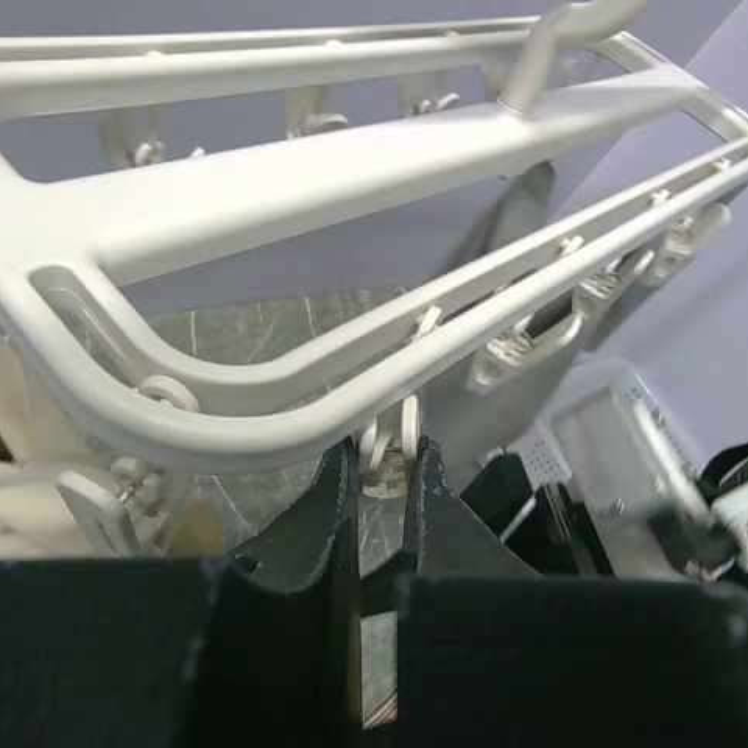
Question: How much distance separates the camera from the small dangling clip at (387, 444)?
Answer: 13.4 centimetres.

